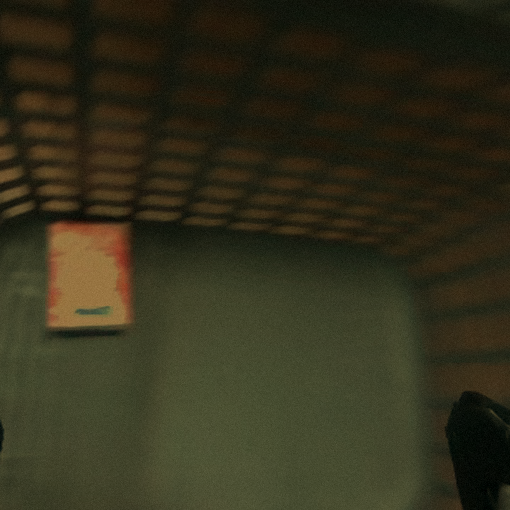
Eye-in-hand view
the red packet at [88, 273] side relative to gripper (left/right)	Left.
